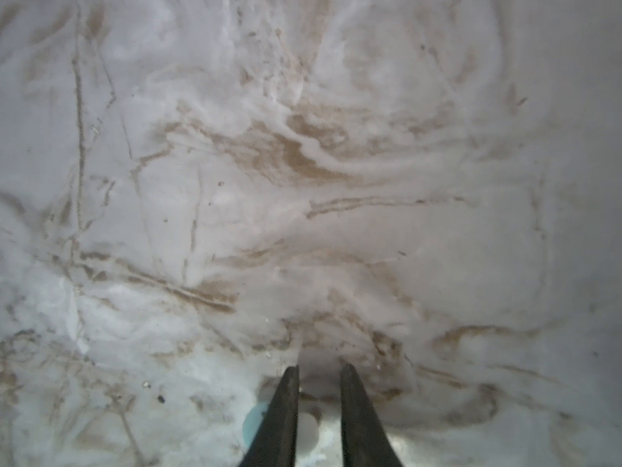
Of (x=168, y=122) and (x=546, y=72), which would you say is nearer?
(x=546, y=72)

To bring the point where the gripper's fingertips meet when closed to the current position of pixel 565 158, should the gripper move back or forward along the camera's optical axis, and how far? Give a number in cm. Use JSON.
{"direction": "back", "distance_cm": 1.7}

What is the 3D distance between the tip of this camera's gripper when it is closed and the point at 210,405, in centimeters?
5.1

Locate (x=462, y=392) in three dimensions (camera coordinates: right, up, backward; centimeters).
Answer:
(5.2, -5.1, -8.8)

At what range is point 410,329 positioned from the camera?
3.59 inches

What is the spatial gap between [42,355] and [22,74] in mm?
126

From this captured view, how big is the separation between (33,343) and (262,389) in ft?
0.394

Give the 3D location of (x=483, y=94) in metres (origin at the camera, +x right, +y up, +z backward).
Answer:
(0.056, 0.042, -0.082)

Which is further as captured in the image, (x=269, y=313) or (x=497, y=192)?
(x=269, y=313)

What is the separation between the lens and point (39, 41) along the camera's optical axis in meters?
0.124

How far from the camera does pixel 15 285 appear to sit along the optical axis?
134 mm

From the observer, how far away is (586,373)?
79 mm

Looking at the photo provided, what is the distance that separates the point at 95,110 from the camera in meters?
0.118

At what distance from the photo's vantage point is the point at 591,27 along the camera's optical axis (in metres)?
0.075

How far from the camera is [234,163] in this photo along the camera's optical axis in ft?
0.341

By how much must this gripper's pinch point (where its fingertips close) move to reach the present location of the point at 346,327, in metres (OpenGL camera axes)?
(0.011, 0.017, -0.002)

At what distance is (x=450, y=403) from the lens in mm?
89

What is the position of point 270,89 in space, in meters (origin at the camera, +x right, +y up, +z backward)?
(-0.015, 0.051, -0.099)

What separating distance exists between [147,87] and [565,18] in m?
0.151

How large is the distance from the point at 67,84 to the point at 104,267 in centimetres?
7.9

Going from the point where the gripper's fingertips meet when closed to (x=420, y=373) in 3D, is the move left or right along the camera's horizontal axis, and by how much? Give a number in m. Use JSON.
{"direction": "right", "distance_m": 0.036}

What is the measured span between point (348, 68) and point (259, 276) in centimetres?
7.9

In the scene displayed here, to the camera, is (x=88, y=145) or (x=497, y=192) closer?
(x=497, y=192)

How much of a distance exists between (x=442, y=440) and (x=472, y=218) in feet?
0.240

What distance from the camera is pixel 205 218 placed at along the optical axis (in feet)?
0.354
